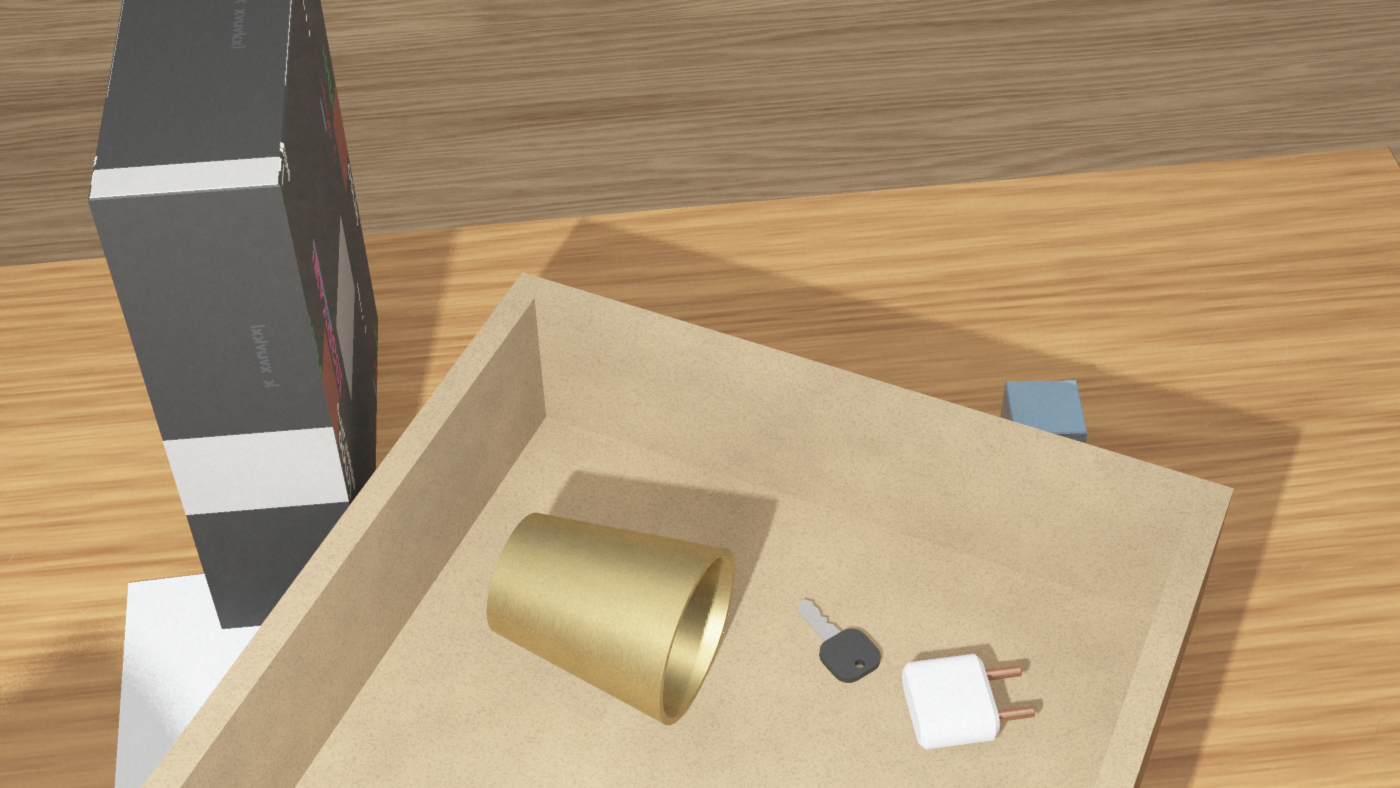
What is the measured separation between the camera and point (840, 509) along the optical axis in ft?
2.68

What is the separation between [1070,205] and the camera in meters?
0.96

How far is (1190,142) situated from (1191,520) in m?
1.69

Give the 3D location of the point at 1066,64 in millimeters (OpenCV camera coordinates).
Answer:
(456, -410, 2429)

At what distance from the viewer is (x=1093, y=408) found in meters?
0.86

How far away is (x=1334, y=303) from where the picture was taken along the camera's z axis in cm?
90.6

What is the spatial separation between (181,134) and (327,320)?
0.10 m

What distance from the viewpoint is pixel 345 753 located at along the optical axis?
0.74 meters

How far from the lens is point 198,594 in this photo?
0.79 meters

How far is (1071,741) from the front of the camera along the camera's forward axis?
29.10 inches

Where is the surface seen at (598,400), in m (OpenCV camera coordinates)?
(-0.043, 0.003, 0.834)

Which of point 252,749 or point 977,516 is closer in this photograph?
point 252,749

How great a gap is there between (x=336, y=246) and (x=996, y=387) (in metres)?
0.30

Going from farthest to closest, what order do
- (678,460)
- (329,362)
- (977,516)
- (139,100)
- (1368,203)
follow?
(1368,203) > (678,460) > (977,516) > (329,362) > (139,100)

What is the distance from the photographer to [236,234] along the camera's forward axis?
63.3 centimetres

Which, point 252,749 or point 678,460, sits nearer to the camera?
point 252,749

